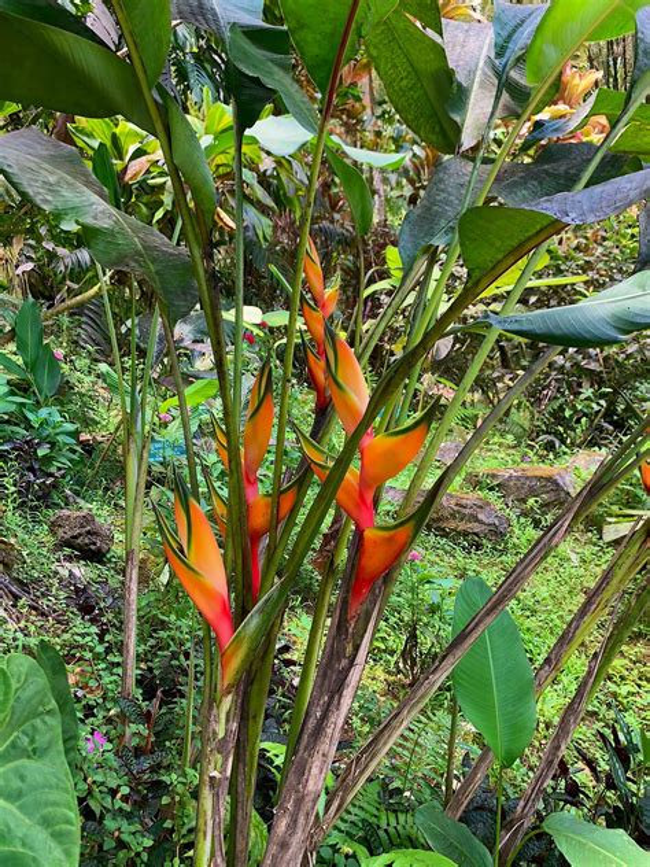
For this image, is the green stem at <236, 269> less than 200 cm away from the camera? yep
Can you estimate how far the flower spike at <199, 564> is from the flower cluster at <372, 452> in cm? around 20.9 cm
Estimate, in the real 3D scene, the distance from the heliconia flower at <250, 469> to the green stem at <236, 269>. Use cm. around 22.3 cm
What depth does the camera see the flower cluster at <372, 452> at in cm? around 103.1 cm
